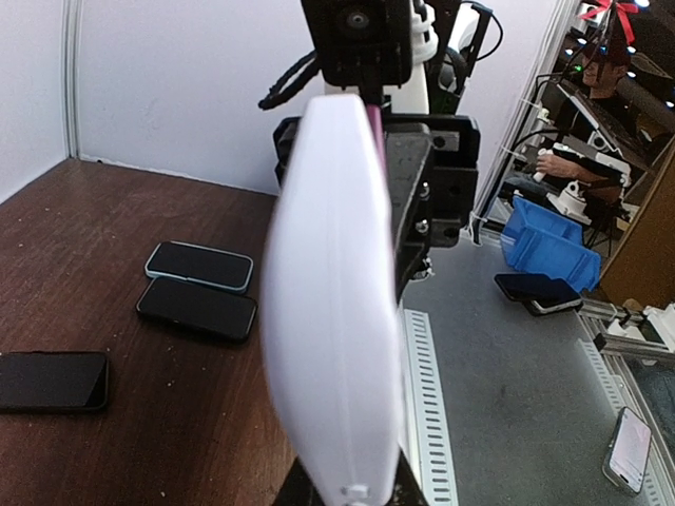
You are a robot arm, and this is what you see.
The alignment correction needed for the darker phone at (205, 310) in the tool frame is 18.0 cm left and 13.7 cm down.
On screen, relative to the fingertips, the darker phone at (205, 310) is higher.
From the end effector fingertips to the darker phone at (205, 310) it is 36.7 cm.
